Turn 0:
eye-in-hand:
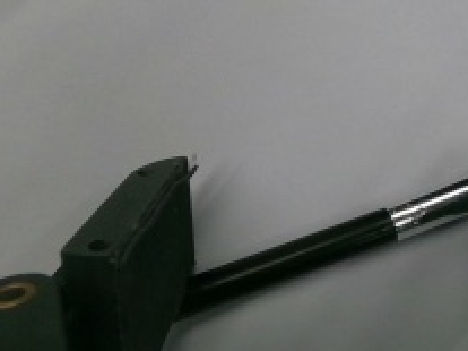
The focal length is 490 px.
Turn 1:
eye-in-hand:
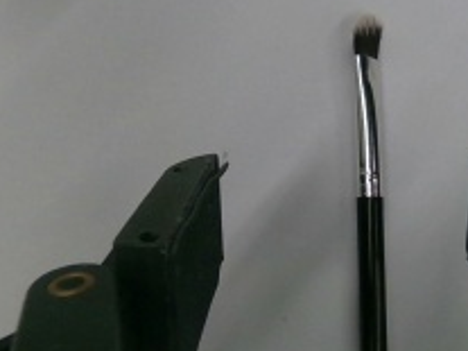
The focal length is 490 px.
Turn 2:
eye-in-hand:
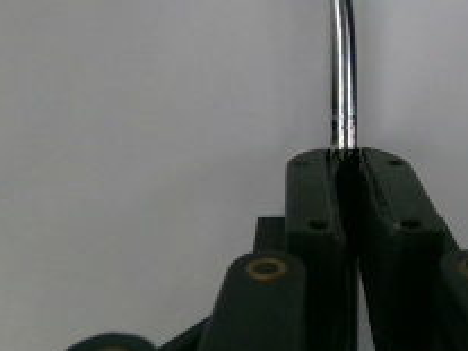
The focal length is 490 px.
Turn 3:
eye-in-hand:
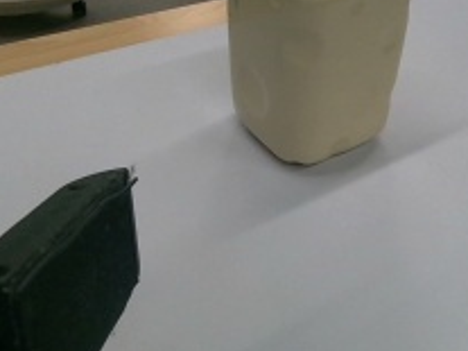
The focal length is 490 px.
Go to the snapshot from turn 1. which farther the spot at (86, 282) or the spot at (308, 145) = the spot at (308, 145)
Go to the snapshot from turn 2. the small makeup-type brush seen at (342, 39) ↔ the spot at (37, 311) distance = 10 cm
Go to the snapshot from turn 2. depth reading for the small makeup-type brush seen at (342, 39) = 11 cm
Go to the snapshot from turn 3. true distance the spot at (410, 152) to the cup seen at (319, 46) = 11 cm
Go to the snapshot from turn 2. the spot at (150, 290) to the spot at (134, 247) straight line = 1 cm
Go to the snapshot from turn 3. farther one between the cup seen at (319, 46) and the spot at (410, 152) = the spot at (410, 152)
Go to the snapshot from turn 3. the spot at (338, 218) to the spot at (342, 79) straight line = 7 cm
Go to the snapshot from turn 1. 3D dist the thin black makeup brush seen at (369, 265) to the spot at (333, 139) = 4 cm
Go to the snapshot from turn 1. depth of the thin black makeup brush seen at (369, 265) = 13 cm
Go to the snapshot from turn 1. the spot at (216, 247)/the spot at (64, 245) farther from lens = the spot at (64, 245)
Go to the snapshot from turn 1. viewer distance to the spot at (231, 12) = 15 cm
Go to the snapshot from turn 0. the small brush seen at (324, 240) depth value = 10 cm
